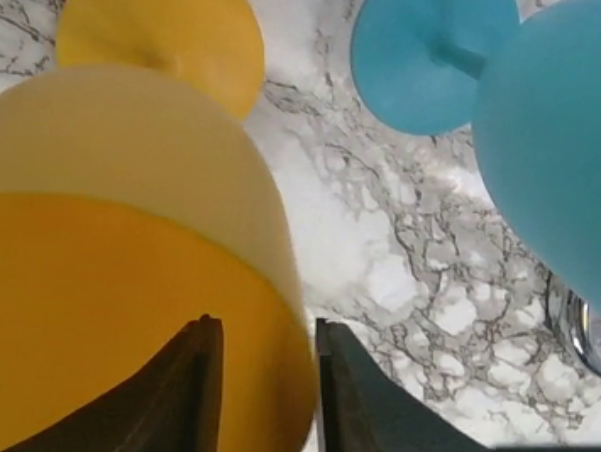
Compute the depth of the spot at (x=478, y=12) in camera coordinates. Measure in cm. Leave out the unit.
27.2
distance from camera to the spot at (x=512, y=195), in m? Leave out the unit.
0.166
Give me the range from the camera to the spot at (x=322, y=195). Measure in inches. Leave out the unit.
11.6
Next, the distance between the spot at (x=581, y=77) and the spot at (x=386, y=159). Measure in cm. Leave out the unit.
15.5
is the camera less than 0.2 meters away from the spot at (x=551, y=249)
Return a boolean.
true
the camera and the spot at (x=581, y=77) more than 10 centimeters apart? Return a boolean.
true
